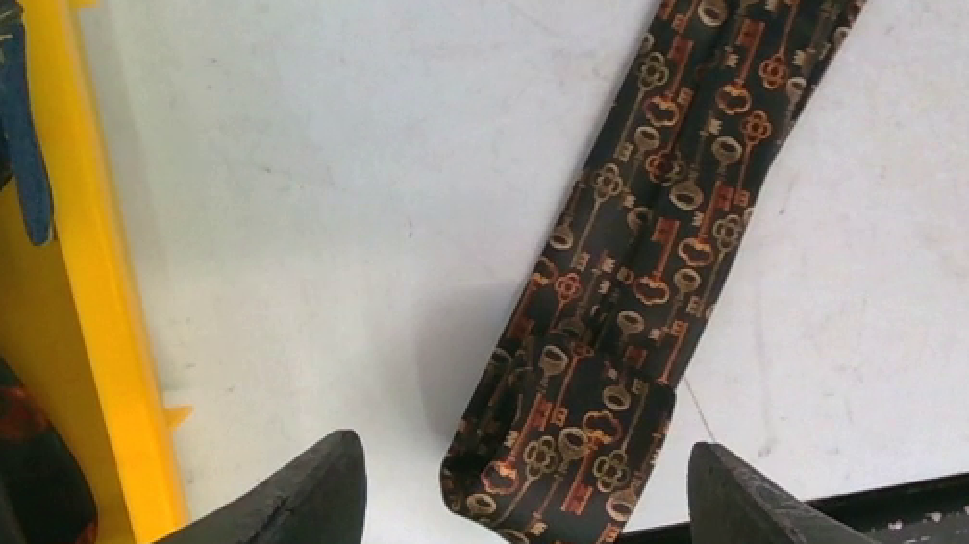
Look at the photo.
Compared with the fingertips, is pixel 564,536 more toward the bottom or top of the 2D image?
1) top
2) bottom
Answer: 2
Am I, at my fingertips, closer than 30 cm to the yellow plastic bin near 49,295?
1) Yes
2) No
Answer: 1
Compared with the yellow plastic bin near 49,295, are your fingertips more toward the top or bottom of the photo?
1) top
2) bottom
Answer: 2
